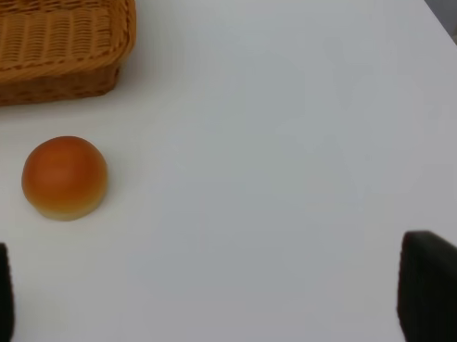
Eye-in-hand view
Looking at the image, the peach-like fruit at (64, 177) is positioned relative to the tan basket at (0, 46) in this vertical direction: down.
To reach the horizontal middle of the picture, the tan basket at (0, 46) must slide right.
